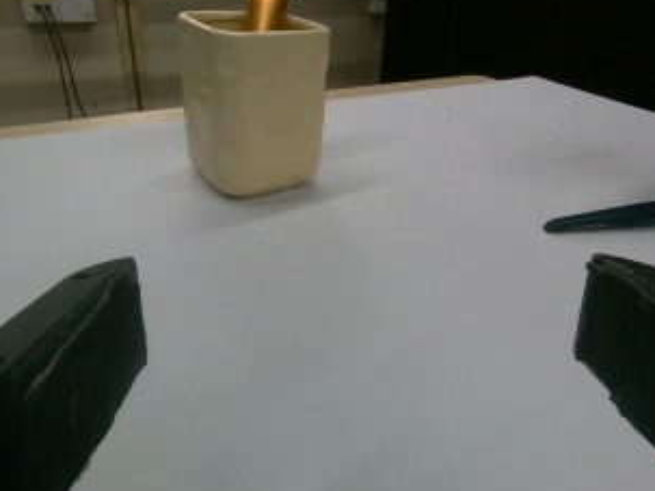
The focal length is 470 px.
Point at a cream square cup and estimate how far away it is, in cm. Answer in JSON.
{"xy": [254, 72], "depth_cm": 27.5}
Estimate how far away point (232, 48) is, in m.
0.27
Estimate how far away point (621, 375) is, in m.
0.08
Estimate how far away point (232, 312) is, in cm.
23.1
